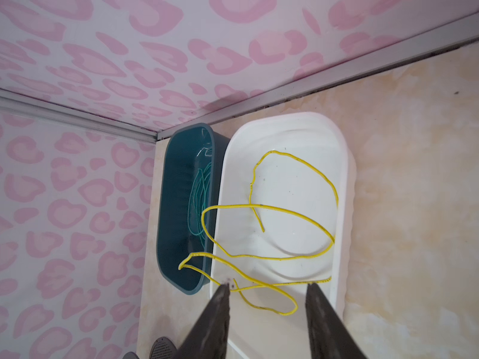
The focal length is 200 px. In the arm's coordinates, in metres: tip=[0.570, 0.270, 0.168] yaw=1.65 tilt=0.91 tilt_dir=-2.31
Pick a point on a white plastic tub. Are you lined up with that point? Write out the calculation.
White plastic tub: at (265, 334)
Going straight down, the gripper lands at: (340, 260)
Error right in the picture ≈ -0.111 m
Error up in the picture ≈ -0.102 m
Picture right, in the arm's axes = (cos(yaw), sin(yaw)) = (cos(1.65), sin(1.65)) = (-0.079, 0.997)
Picture up, in the arm's axes = (-sin(yaw), cos(yaw)) = (-0.997, -0.079)
Move = error right × picture right + error up × picture up = -0.111 × (-0.079, 0.997) + (-0.102) × (-0.997, -0.079) = (0.110, -0.103) m
New position = tip + move = (0.570, 0.270) + (0.110, -0.103) = (0.680, 0.167) m
Distance to move = √(0.110² + (-0.103)²) = 0.151 m
Lined up (within 0.02 m)? 0.151 ≥ 0.02, so no
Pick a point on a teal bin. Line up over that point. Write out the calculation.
Teal bin: at (197, 146)
Going straight down, the gripper lands at: (340, 260)
Error right in the picture ≈ -0.289 m
Error up in the picture ≈ 0.158 m
Picture right, in the arm's axes = (cos(yaw), sin(yaw)) = (cos(1.65), sin(1.65)) = (-0.079, 0.997)
Picture up, in the arm's axes = (-sin(yaw), cos(yaw)) = (-0.997, -0.079)
Move = error right × picture right + error up × picture up = -0.289 × (-0.079, 0.997) + 0.158 × (-0.997, -0.079) = (-0.135, -0.301) m
New position = tip + move = (0.570, 0.270) + (-0.135, -0.301) = (0.435, -0.031) m
Distance to move = √((-0.135)² + (-0.301)²) = 0.330 m
Already lined up (within 0.02 m)? 0.330 ≥ 0.02, so no
